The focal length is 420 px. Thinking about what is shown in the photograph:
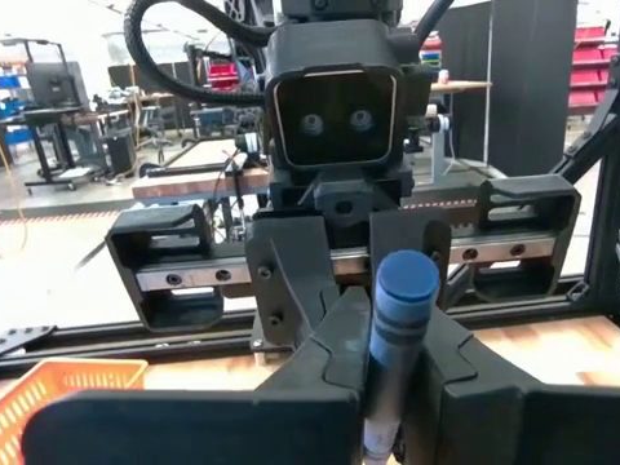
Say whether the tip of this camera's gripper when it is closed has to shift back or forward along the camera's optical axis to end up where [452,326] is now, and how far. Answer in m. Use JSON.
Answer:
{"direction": "back", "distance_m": 0.030}

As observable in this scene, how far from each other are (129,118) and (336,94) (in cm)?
557.7

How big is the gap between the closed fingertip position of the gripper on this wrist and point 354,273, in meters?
0.059

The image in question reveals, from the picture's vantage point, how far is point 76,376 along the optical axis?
1.385 feet

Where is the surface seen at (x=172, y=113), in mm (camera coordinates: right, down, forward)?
(-1630, -1422, 5103)

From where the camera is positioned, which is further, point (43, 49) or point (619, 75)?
point (43, 49)

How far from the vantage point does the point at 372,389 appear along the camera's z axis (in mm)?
75

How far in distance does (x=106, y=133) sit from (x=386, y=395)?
565.7cm

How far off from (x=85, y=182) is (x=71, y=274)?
258.6cm

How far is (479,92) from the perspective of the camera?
146.36 inches

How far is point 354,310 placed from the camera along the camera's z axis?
0.285 ft

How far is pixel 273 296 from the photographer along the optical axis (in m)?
0.161

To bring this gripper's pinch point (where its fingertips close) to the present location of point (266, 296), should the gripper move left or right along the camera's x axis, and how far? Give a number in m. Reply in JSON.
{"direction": "left", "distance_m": 0.034}

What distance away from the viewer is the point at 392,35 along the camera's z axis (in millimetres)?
153

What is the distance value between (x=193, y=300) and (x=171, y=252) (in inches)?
1.12

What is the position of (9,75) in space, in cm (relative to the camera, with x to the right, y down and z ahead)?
(-323.7, -169.5, 472.4)

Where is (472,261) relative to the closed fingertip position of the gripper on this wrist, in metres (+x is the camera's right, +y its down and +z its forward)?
(0.050, -0.008, 0.062)

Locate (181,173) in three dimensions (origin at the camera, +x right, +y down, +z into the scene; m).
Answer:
(-0.467, -0.215, 1.567)

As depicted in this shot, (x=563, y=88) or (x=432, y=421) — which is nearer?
(x=432, y=421)

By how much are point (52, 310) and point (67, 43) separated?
350.1 cm

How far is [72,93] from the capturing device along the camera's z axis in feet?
15.845

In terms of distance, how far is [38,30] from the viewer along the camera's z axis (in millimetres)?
4573

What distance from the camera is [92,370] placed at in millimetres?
416

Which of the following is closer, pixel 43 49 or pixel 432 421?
pixel 432 421

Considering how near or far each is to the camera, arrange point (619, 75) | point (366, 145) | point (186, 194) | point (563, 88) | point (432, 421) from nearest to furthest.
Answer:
1. point (432, 421)
2. point (366, 145)
3. point (619, 75)
4. point (186, 194)
5. point (563, 88)

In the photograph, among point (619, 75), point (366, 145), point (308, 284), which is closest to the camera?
point (308, 284)

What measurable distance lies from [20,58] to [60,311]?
3.467 m
